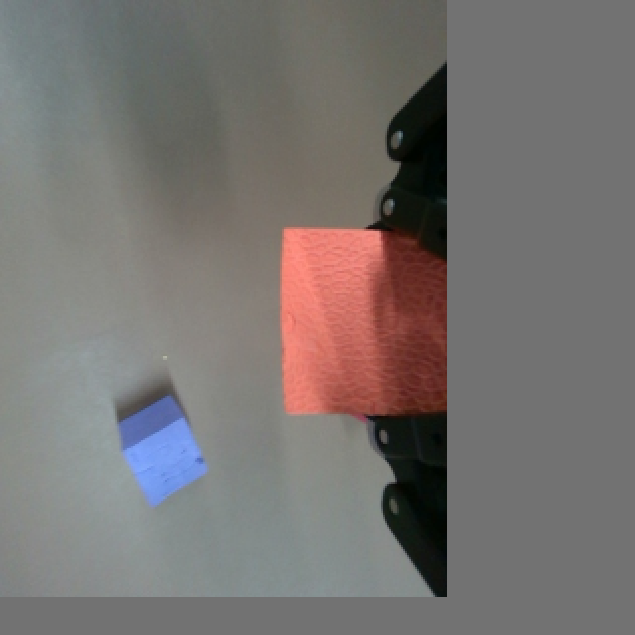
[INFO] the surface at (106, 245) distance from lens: 0.339 m
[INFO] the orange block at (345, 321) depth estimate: 0.114 m
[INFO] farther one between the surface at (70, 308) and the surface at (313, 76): the surface at (313, 76)
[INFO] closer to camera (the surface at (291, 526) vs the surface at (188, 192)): the surface at (188, 192)
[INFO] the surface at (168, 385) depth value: 0.373 m
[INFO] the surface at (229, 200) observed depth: 0.379 m
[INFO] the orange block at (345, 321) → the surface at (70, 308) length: 0.284 m
